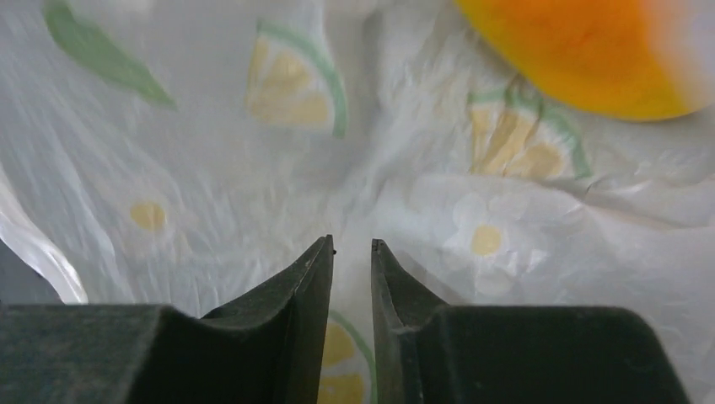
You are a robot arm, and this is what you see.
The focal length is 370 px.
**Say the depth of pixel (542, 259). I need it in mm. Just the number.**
168

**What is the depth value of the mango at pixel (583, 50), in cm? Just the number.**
15.3

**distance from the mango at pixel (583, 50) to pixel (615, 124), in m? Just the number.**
0.035

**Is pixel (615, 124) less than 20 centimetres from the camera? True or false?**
true

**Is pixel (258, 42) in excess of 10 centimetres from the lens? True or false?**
true

